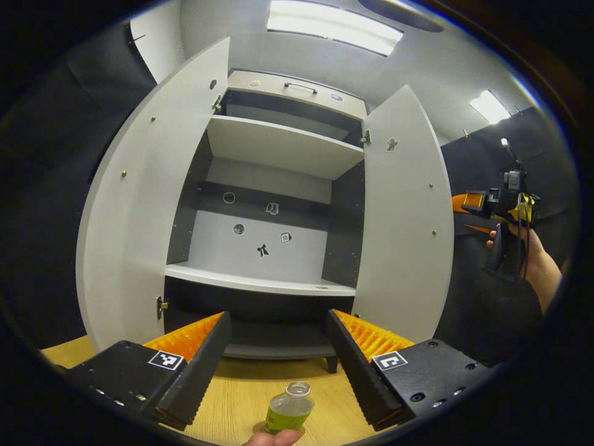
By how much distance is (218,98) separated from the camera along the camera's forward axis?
0.448 m

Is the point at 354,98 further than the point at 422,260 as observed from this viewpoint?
Yes

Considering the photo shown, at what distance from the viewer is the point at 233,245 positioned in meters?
0.641

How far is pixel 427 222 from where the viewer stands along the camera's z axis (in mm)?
305

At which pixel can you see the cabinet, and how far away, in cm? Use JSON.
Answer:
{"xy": [281, 148], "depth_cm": 60.2}

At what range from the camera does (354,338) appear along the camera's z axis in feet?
0.326

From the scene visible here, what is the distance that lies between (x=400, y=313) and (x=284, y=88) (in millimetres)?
812

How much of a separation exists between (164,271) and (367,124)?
0.742 metres

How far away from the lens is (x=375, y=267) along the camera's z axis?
0.417 metres

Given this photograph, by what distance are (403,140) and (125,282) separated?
0.614 m

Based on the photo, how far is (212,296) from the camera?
578 mm

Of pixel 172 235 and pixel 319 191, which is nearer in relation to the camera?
pixel 172 235

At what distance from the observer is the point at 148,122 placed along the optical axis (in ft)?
0.564

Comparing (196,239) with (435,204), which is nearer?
(435,204)

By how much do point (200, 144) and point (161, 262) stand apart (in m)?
0.369

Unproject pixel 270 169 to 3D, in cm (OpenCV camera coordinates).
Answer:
(-9.6, -22.9, 71.4)

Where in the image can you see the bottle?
(289, 412)

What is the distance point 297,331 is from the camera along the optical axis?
1.808 ft

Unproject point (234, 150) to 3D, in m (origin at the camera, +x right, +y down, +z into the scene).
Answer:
(-0.215, -0.289, 0.625)

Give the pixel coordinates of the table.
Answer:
(238, 402)
